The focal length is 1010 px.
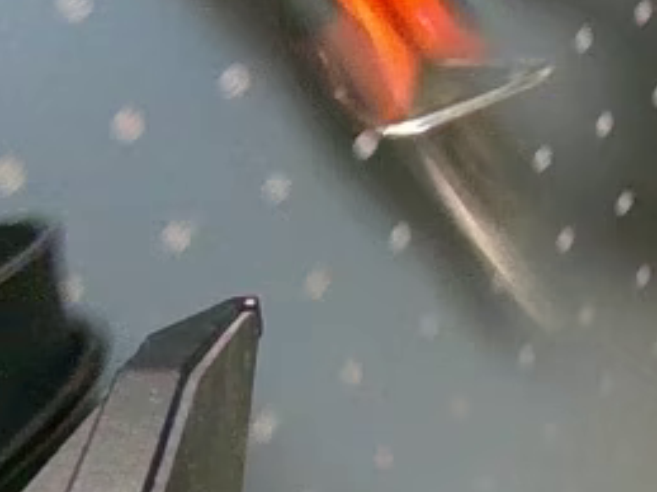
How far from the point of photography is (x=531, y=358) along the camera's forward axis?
0.865 ft

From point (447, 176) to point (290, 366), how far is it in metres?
0.060

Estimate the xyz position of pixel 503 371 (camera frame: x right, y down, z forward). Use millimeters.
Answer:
(46, 33, 259)

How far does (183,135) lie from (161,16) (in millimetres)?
23

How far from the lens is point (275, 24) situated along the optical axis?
0.220m

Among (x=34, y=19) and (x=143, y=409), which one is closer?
(x=143, y=409)

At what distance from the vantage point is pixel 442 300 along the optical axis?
248 mm

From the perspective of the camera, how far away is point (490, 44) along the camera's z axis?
0.246 m

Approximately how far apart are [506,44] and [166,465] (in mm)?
179

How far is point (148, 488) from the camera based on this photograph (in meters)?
0.092

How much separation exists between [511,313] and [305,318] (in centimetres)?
6.0

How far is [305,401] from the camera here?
0.761 feet

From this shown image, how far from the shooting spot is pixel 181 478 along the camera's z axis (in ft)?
0.319

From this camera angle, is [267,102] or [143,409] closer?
[143,409]

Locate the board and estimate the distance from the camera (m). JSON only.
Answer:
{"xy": [544, 328], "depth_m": 0.264}

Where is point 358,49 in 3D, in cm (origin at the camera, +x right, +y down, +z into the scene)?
(0.7, -4.4, 23.0)

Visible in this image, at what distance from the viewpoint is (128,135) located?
20.7 centimetres
